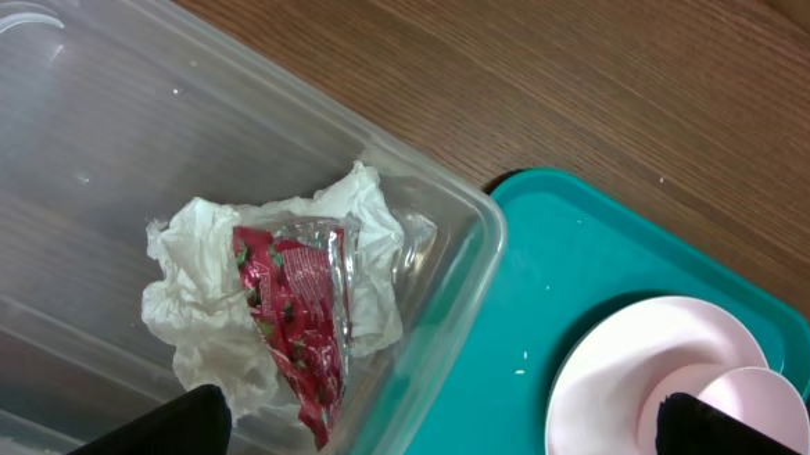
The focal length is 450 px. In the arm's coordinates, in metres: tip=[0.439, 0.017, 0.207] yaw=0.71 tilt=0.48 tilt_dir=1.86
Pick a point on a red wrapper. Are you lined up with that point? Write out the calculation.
Red wrapper: pixel (294, 261)
Spot straight below the gripper: (382, 300)
Offset right in the image ~ -0.047 m
Offset up in the image ~ 0.023 m
Image right, in the arm's axes = (cos(yaw), sin(yaw)) = (cos(0.71), sin(0.71)) = (0.758, 0.652)
Image up, in the arm's axes = (-sin(yaw), cos(yaw)) = (-0.652, 0.758)
Move = offset right * image right + offset up * image up = -0.047 * (0.758, 0.652) + 0.023 * (-0.652, 0.758) = (-0.051, -0.013) m
Target = tip + move = (0.439, 0.017) + (-0.051, -0.013) = (0.388, 0.004) m
Distance to move = sqrt((-0.051)**2 + (-0.013)**2) = 0.053 m
Lined up (within 0.02 m)? 0.053 >= 0.02, so no
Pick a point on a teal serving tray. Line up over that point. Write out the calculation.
Teal serving tray: pixel (592, 261)
Spot straight below the gripper: (382, 300)
Offset right in the image ~ 0.154 m
Offset up in the image ~ 0.020 m
Image right, in the arm's axes = (cos(yaw), sin(yaw)) = (cos(0.71), sin(0.71)) = (0.758, 0.652)
Image up, in the arm's axes = (-sin(yaw), cos(yaw)) = (-0.652, 0.758)
Move = offset right * image right + offset up * image up = 0.154 * (0.758, 0.652) + 0.020 * (-0.652, 0.758) = (0.104, 0.116) m
Target = tip + move = (0.439, 0.017) + (0.104, 0.116) = (0.543, 0.133) m
Distance to move = sqrt(0.104**2 + 0.116**2) = 0.156 m
Lined up before moving (within 0.02 m)? 0.156 >= 0.02, so no
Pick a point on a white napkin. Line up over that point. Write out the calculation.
White napkin: pixel (196, 312)
Spot straight below the gripper: (382, 300)
Offset right in the image ~ -0.102 m
Offset up in the image ~ -0.006 m
Image right, in the arm's axes = (cos(yaw), sin(yaw)) = (cos(0.71), sin(0.71)) = (0.758, 0.652)
Image up, in the arm's axes = (-sin(yaw), cos(yaw)) = (-0.652, 0.758)
Move = offset right * image right + offset up * image up = -0.102 * (0.758, 0.652) + (-0.006) * (-0.652, 0.758) = (-0.073, -0.071) m
Target = tip + move = (0.439, 0.017) + (-0.073, -0.071) = (0.366, -0.054) m
Distance to move = sqrt((-0.073)**2 + (-0.071)**2) = 0.102 m
Lined up before moving (within 0.02 m)? 0.102 >= 0.02, so no
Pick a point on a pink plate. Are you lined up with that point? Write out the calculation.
Pink plate: pixel (667, 333)
Spot straight below the gripper: (382, 300)
Offset right in the image ~ 0.213 m
Offset up in the image ~ -0.033 m
Image right, in the arm's axes = (cos(yaw), sin(yaw)) = (cos(0.71), sin(0.71)) = (0.758, 0.652)
Image up, in the arm's axes = (-sin(yaw), cos(yaw)) = (-0.652, 0.758)
Move = offset right * image right + offset up * image up = 0.213 * (0.758, 0.652) + (-0.033) * (-0.652, 0.758) = (0.183, 0.114) m
Target = tip + move = (0.439, 0.017) + (0.183, 0.114) = (0.622, 0.131) m
Distance to move = sqrt(0.183**2 + 0.114**2) = 0.216 m
Lined up (within 0.02 m)? 0.216 >= 0.02, so no
